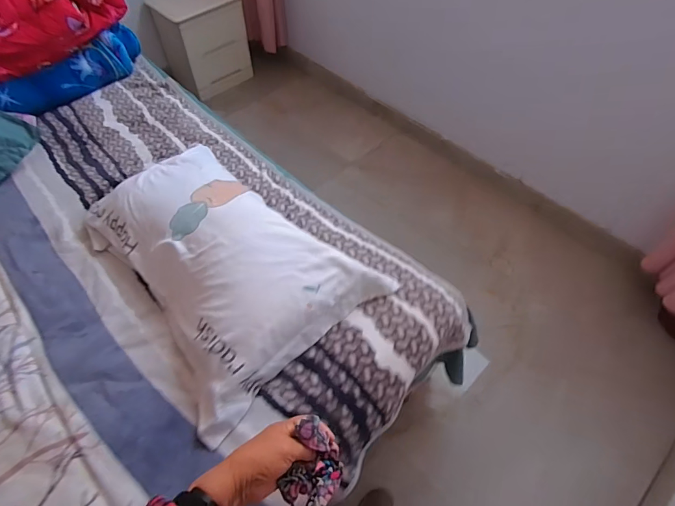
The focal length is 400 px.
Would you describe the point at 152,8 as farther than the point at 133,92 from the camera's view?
Yes

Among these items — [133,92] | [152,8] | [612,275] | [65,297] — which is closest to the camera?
[65,297]

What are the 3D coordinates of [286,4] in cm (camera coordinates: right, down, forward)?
(-28.9, -137.5, 218.5)

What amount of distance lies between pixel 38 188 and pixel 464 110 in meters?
1.89

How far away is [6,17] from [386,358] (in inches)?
59.19

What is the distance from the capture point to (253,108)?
2.34 meters

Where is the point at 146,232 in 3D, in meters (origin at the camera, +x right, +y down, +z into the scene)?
(-0.458, -0.048, 0.924)

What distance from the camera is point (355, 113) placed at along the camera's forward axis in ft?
7.78

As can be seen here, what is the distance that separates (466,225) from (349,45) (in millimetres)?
1204

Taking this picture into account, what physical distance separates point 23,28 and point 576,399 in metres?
2.12

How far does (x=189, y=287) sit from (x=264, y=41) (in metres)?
2.00

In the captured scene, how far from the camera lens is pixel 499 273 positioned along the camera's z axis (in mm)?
1651

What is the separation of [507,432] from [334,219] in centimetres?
92.7

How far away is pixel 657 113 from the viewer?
1419mm

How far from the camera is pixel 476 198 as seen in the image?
71.53 inches

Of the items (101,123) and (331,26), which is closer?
(101,123)

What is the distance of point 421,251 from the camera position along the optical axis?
5.571ft

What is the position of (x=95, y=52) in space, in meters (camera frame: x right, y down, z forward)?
(-0.856, -0.708, 1.351)

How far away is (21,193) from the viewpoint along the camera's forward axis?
1.10 m

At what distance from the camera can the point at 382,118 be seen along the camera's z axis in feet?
7.45

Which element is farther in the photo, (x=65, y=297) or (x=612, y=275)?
(x=612, y=275)

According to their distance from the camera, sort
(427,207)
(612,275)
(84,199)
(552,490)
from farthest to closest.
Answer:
(427,207) > (612,275) > (552,490) > (84,199)

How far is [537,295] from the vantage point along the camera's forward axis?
5.175 ft
